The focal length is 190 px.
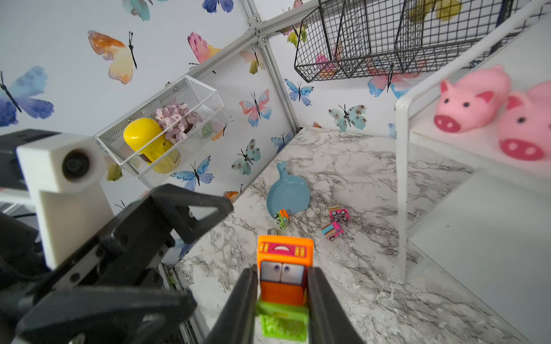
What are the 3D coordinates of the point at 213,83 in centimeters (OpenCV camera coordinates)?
(-21.4, -27.5, 65.1)

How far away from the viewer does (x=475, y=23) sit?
1.120ft

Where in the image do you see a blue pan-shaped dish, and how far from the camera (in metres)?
[287,197], 0.622 metres

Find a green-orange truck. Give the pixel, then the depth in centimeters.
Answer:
(281, 218), 54.6 centimeters

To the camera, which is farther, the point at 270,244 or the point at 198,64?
the point at 198,64

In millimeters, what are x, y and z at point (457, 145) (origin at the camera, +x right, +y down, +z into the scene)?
(124, -17, 133)

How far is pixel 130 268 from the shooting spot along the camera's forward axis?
5.73 inches

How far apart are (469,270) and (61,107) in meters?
0.79

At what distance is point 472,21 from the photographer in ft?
1.12

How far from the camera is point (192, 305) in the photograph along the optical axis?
0.340 ft

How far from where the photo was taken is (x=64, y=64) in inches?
17.21

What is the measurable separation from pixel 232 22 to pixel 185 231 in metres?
0.68

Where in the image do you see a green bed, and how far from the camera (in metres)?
[284,326], 0.091 metres

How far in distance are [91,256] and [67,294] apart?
3.4 centimetres

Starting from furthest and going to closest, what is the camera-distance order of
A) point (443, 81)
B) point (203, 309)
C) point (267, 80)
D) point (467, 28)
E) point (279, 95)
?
point (279, 95), point (267, 80), point (203, 309), point (467, 28), point (443, 81)

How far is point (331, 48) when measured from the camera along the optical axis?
53.9 cm

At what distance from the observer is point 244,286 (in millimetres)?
81

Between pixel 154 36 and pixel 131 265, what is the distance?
0.60 m

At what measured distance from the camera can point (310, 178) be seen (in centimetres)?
64.3

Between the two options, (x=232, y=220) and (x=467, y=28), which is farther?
(x=232, y=220)
